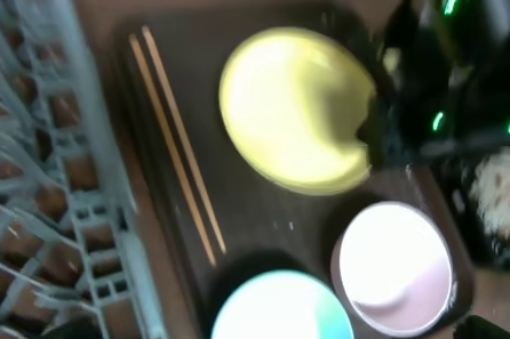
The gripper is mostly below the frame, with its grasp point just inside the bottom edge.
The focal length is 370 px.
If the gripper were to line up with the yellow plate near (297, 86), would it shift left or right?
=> My answer: right.
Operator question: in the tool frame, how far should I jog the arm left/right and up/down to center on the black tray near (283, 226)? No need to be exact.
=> Shift 1 centimeter to the right and 11 centimeters down.
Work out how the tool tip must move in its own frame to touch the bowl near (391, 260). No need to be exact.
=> The fingertips will meet the bowl near (391, 260) after a gripper-frame move of 12 centimeters to the right, 15 centimeters down and 25 centimeters forward.
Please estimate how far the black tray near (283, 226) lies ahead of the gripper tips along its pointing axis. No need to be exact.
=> Roughly 25 centimeters.
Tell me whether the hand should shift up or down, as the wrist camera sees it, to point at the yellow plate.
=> Up, in the image.
